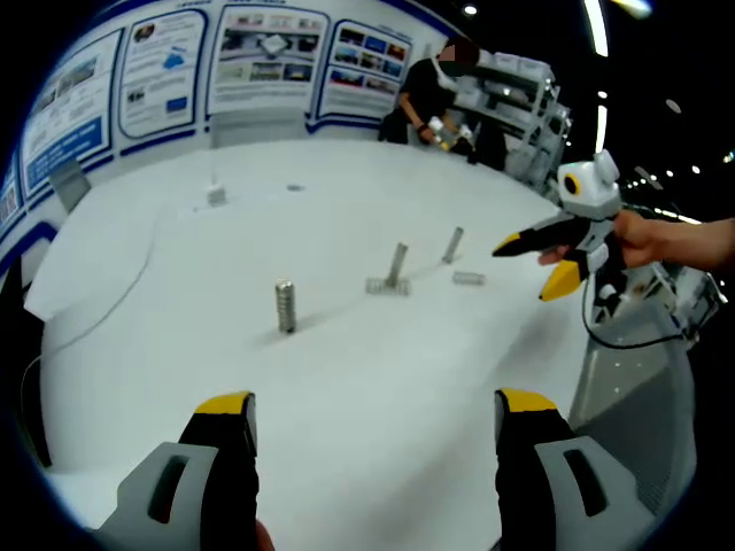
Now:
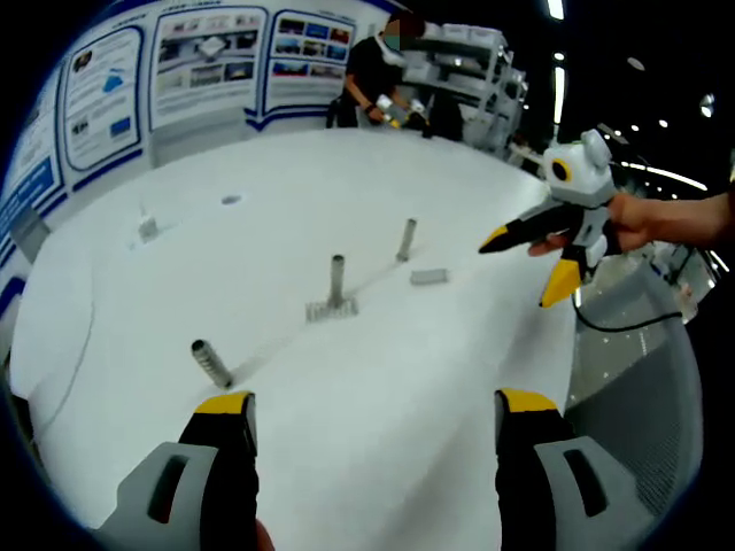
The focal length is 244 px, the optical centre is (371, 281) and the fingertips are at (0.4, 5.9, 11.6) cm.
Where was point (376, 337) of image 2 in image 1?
[423, 315]
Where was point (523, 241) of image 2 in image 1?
[534, 249]
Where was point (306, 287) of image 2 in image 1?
[366, 267]
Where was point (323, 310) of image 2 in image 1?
[380, 286]
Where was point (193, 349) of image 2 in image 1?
[276, 286]
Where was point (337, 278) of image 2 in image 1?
[396, 262]
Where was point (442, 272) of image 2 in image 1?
[479, 277]
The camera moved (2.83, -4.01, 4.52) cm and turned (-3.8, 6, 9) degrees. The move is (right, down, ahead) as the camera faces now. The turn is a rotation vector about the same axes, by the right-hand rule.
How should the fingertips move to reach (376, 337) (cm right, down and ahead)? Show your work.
In image 1: (423, 315)
Lens distortion: small
Corrected for the turn = (423, 315) rotated by (3.8, -6, -9) degrees = (400, 292)
Parallax in y = 292 - 337 = -45 px
Pixels from centre = 292 - 281 = 11 px
Depth = (focal length · move down - pixels from centre · move ahead) / parallax = (244 · (-4.01) - 11 · 4.52) / (-45) = (-978.44 - 49.72) / (-45) = -1028.16 / (-45) = 22.8 cm
Right of the camera = (x - centre x) · depth / focal length = (376 - 371) · 22.8 / 244 = 0.5 cm
Down from the camera = (y - centre y) · depth / focal length = (337 - 281) · 22.8 / 244 = 5.2 cm
Offset = (right, down, depth) - fingertips = (0.5, 5.2, 22.8) - (0.4, 5.9, 11.6) = (0.1, -0.7, 11.2) cm
Between the fingers? no
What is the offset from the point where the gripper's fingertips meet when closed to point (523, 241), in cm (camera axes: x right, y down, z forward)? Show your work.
In image 1: (534, 249)
Lens distortion: too large to triangulate
Estimated depth ≈ 25.3 cm
Right of the camera ≈ 18.4 cm
Down from the camera ≈ -4.8 cm
Offset = (right, down, depth) - fingertips = (18.4, -4.8, 25.3) - (0.4, 5.9, 11.6) = (18.0, -10.7, 13.7) cm
Between the fingers? no
